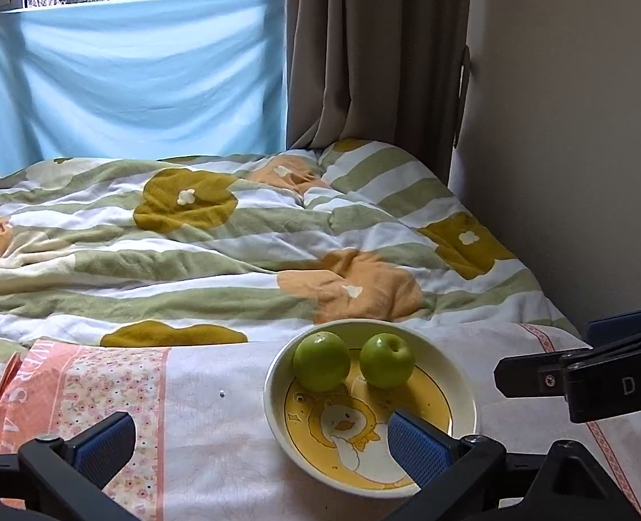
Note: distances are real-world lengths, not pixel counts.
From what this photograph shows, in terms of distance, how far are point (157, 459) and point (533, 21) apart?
4.495 ft

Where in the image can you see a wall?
[608,125]

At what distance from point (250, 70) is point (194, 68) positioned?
200 millimetres

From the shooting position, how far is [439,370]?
1.353 ft

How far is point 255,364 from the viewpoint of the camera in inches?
16.62

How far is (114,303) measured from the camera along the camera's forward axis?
2.443ft

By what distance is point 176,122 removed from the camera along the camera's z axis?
4.707 feet

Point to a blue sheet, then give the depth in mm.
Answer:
(132, 80), 1312 mm

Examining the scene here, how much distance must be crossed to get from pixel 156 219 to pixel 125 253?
142 millimetres

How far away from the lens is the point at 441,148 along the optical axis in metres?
1.50

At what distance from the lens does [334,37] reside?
1140 mm

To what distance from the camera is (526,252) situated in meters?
1.19

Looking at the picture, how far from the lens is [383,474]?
32.4 centimetres

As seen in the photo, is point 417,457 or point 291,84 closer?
point 417,457

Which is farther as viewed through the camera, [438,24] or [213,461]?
[438,24]

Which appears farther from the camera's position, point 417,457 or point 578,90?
point 578,90

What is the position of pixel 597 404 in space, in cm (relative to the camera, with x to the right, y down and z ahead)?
(10.1, 4.6, 12.2)

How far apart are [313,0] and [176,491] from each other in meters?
1.27

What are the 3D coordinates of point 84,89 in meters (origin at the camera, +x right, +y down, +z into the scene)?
(-0.813, -0.651, 1.267)
